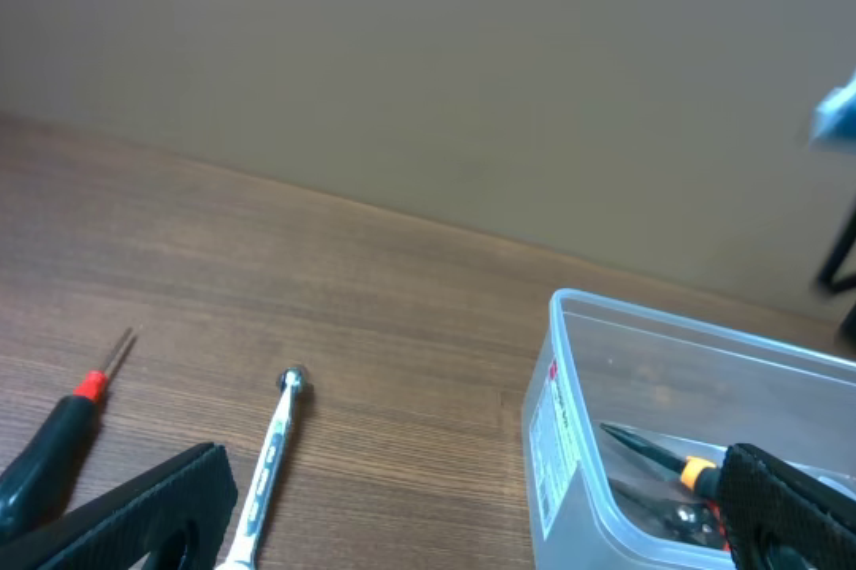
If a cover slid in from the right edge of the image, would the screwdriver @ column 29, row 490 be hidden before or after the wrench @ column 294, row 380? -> After.
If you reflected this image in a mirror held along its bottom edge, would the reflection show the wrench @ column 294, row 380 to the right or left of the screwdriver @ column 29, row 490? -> Right.
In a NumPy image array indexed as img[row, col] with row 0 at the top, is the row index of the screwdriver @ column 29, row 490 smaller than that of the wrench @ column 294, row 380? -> No.
